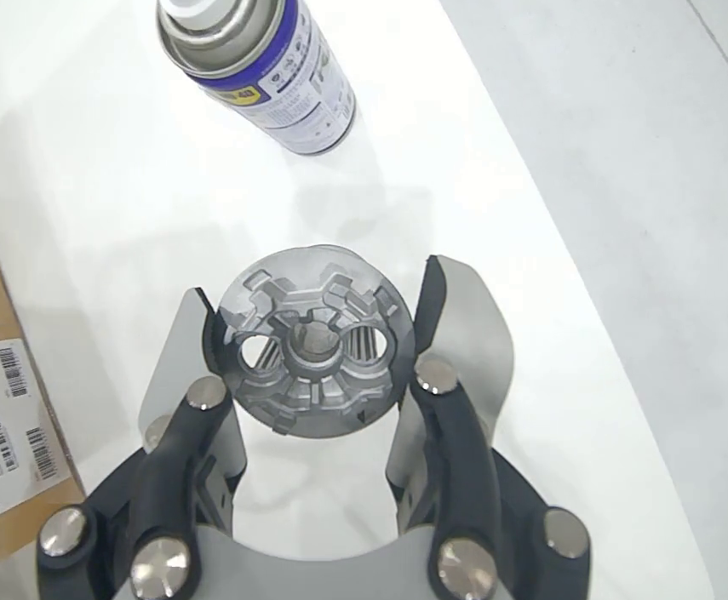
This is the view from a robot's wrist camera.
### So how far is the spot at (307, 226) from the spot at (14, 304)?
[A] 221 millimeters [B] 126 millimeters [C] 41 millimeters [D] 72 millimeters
A

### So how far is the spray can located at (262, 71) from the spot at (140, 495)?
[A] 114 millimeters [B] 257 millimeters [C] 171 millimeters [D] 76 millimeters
A

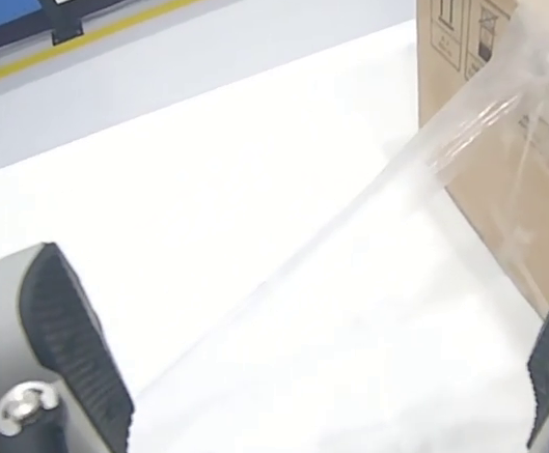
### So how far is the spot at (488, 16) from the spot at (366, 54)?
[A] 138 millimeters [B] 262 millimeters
B

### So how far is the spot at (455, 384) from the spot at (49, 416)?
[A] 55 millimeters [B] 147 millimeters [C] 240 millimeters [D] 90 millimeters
C

